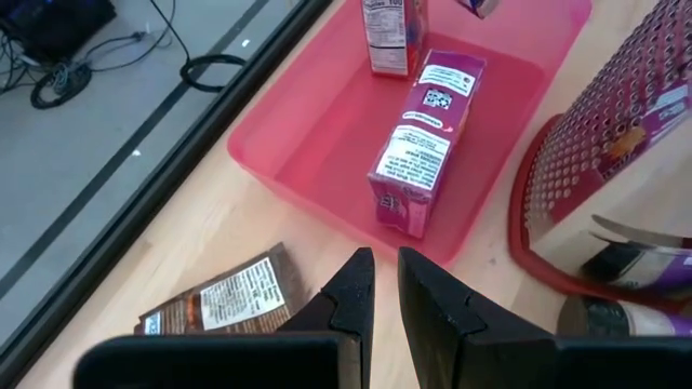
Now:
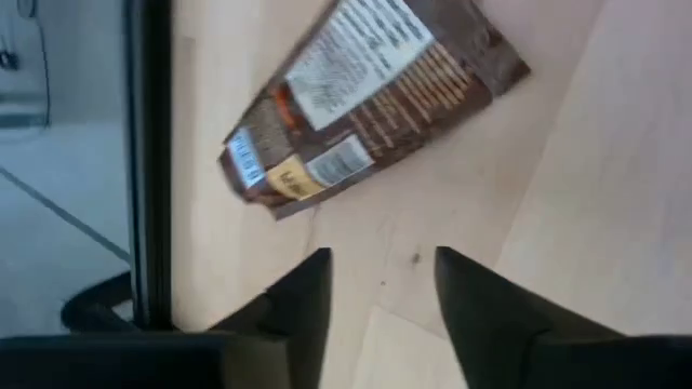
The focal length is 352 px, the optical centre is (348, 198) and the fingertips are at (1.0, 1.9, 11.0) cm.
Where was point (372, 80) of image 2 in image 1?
[247, 312]
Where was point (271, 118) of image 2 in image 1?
[181, 312]
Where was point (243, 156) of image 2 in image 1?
[151, 330]
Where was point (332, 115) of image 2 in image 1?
[217, 324]
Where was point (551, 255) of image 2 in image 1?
out of view
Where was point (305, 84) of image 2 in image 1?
[210, 301]
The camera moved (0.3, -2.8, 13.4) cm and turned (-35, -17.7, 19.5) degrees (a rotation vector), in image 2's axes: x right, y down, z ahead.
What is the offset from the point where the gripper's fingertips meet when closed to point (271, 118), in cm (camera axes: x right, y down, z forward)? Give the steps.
Same point in image 1: (181, 312)
Lens distortion: too large to triangulate
Depth by eye ≈ 15.9 cm
Right of the camera = (x - centre x) · depth / focal length = (271 - 348) · 15.9 / 352 = -3.5 cm
Down from the camera = (y - centre y) · depth / focal length = (118 - 198) · 15.9 / 352 = -3.6 cm
From the fingertips = (right, down, depth) - fingertips = (-3.5, -3.6, 15.9) - (1.0, 1.9, 11.0) = (-4.5, -5.5, 4.9) cm
Between the fingers? no
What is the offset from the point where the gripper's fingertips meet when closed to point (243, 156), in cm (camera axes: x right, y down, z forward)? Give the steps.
Same point in image 1: (151, 330)
Lens distortion: small
Without the rotation = (151, 330) rotated by (35, 17.7, -19.5) degrees = (296, 140)
Disparity in x = 296 - 243 = 53 px
Pixels from centre = 296 - 348 = -52 px
Depth = (focal length · move right - pixels from centre · move ahead) / disparity = (352 · 0.3 - (-52) · 13.4) / 53 = (105.6 - (-696.8)) / 53 = 802.4 / 53 = 15.1 cm
Right of the camera = (x - centre x) · depth / focal length = (243 - 348) · 15.1 / 352 = -4.5 cm
Down from the camera = (y - centre y) · depth / focal length = (156 - 198) · 15.1 / 352 = -1.8 cm
From the fingertips = (right, down, depth) - fingertips = (-4.5, -1.8, 15.1) - (1.0, 1.9, 11.0) = (-5.5, -3.7, 4.1) cm
Between the fingers? no
